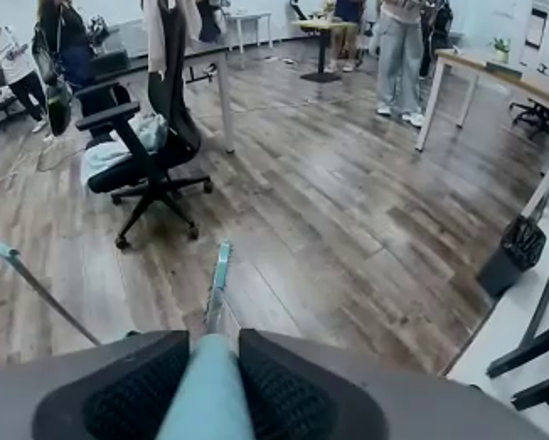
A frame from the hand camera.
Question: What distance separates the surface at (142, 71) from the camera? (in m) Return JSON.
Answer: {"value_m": 1.13}

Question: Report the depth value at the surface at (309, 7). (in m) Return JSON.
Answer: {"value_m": 4.83}

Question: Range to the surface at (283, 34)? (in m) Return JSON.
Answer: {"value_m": 5.04}

